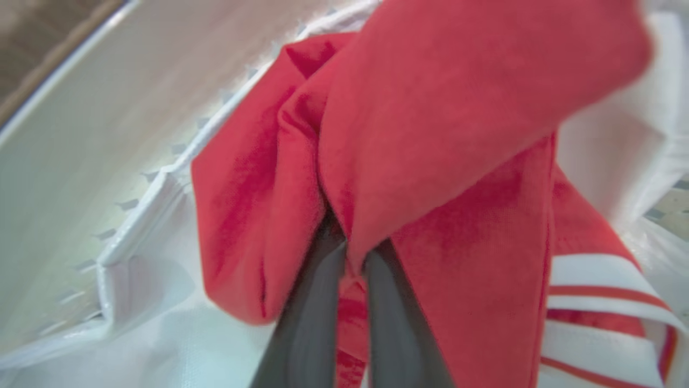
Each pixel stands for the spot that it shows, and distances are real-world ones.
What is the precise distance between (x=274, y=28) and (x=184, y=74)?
0.266 feet

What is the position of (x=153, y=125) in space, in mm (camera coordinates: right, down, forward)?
(-150, -46, 201)

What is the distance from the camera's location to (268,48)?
0.210 metres

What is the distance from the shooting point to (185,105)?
20.4 centimetres

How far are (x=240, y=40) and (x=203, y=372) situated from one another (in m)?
0.228

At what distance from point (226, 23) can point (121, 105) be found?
107 millimetres

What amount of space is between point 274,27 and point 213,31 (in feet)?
0.163

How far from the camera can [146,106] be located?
0.666 ft

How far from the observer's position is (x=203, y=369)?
125 millimetres

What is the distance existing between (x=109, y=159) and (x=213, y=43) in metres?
0.122

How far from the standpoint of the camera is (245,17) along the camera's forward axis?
8.43 inches

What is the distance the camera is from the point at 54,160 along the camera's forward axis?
7.65 inches

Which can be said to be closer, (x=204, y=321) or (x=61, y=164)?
(x=204, y=321)

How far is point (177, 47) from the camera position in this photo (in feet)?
0.681

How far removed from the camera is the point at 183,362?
122 mm

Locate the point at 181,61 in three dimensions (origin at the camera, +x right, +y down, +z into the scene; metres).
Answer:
(-0.131, -0.099, 0.207)

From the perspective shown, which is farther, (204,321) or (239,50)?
(239,50)

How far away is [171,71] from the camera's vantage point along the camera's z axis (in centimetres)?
20.6

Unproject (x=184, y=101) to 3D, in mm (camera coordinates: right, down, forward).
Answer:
(-126, -66, 204)

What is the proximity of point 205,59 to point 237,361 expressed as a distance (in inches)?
8.43
